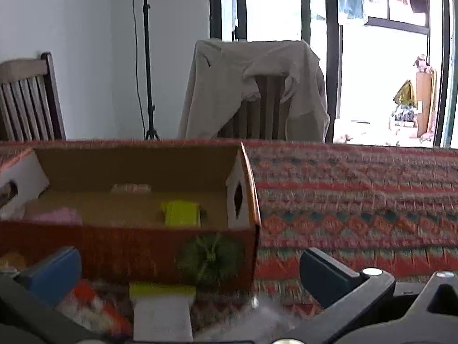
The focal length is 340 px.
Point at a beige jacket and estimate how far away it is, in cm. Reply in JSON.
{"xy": [252, 87], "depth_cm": 119.7}
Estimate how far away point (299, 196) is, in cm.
46.5
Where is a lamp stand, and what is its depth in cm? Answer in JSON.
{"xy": [145, 2], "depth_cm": 162.4}
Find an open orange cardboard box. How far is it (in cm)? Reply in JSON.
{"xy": [118, 251], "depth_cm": 27.5}
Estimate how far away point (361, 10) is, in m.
2.113
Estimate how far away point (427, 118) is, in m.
3.191
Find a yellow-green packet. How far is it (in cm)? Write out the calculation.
Pixel: (180, 213)
Edge pixels: (162, 213), (200, 213)
Span in the image = 200 - 162 = 38 px
Physical span ≈ 4.4 cm
Distance from the camera = focal length * physical span / span in the image = 340 * 4.4 / 38 = 39.4 cm
